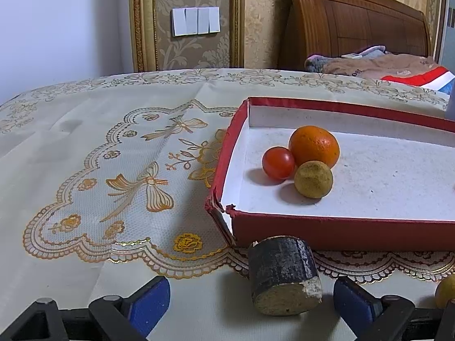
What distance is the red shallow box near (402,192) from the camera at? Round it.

24 cm

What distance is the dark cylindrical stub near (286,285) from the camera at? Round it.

13 cm

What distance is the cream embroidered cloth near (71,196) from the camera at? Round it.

23 cm

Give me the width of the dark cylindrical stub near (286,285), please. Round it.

3 cm

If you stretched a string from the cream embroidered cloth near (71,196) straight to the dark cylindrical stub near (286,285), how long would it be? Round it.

20 cm

